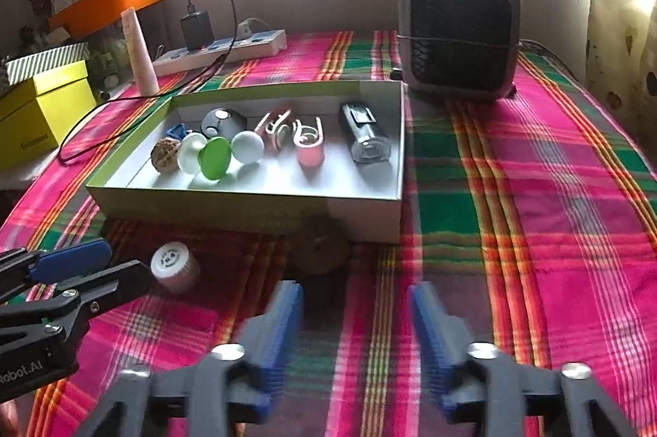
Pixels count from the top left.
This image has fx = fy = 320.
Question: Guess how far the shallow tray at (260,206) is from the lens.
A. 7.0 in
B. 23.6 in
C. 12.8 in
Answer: A. 7.0 in

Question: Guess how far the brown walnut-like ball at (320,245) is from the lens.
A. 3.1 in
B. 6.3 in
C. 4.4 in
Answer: B. 6.3 in

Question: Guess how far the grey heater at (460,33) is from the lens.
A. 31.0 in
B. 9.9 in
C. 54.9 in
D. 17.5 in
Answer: B. 9.9 in

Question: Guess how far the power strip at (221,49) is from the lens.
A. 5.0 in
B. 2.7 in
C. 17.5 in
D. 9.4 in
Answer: C. 17.5 in

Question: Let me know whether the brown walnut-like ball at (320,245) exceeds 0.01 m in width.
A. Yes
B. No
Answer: A. Yes

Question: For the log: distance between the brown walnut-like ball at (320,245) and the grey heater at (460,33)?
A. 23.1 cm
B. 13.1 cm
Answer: A. 23.1 cm

